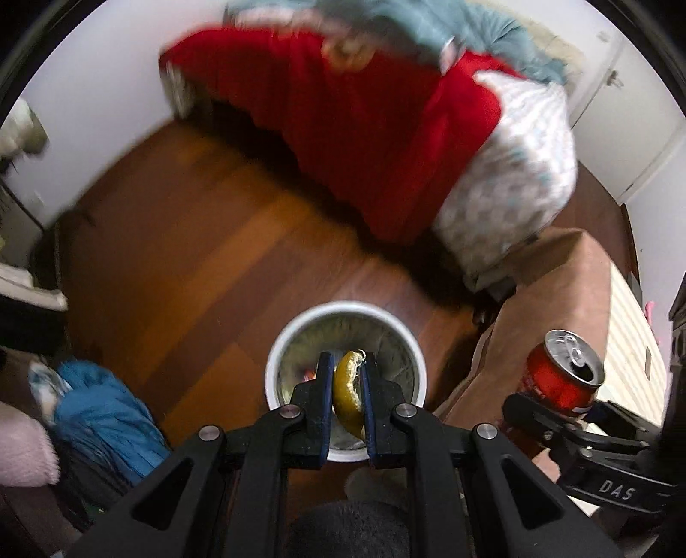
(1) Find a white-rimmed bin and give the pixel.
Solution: (275, 365)
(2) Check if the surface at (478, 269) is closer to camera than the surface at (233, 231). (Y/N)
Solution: Y
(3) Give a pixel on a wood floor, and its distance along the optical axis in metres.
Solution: (193, 258), 0.69 m
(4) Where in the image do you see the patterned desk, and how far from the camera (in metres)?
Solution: patterned desk not found
